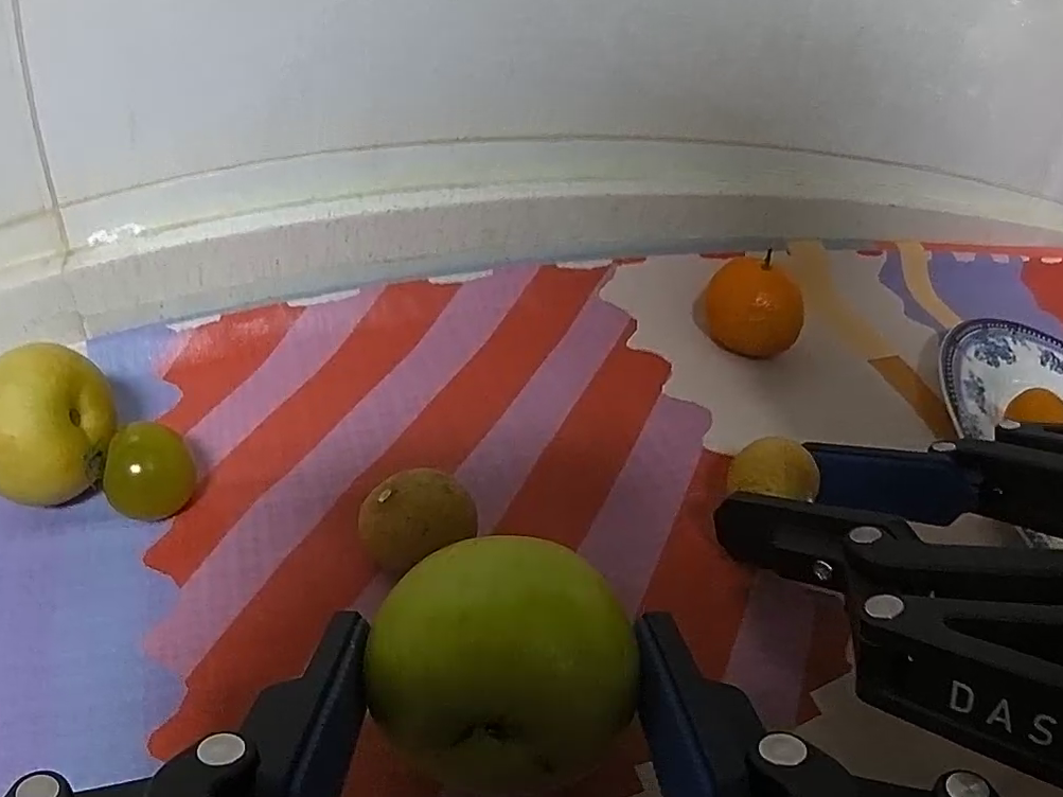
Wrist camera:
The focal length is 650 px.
- Which horizontal direction does the green apple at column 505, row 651 take toward the orange at column 751, row 302 in this image, right or left?
[A] right
[B] left
- A
- Is the width of the green apple greater than 0.06 m?
[A] No
[B] Yes
- A
- In the image, is the orange at column 751, row 302 down or up with respect to the green apple?
[A] up
[B] down
- A
- Quick one: is the orange at column 751, row 302 farther from the lens than the green apple, or closer?
[A] farther
[B] closer
- A
